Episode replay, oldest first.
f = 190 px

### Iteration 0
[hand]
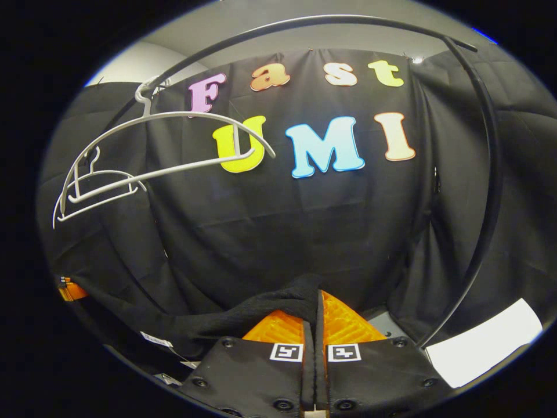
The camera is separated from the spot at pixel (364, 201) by 0.954 m.

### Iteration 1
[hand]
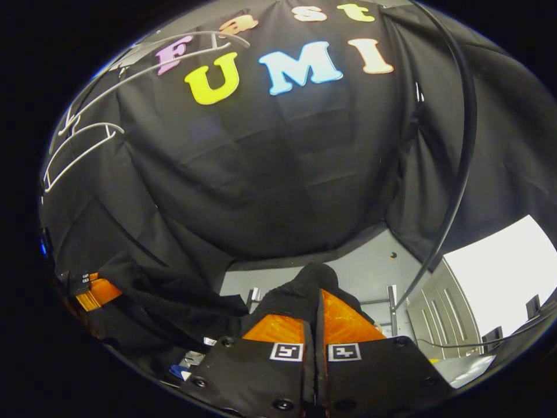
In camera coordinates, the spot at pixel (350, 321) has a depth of 0.084 m.
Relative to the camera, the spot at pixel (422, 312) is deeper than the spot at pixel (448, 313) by 0.193 m.
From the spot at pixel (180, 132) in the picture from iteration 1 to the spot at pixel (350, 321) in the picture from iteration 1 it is 1.201 m.
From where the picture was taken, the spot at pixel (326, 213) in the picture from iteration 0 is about 0.996 m away.
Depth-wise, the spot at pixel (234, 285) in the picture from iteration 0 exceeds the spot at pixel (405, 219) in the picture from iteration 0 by 0.196 m.
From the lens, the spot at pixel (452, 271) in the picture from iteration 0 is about 0.624 m away.
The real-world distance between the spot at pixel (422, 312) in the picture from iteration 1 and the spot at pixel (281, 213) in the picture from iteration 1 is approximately 0.986 m.
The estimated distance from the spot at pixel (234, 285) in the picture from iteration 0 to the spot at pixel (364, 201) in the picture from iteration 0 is 1.030 m.
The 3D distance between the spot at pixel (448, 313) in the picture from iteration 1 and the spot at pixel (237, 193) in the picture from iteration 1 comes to 1.182 m.
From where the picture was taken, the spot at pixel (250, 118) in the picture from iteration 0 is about 0.964 m away.
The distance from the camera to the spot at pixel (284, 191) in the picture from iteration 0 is 1.018 m.
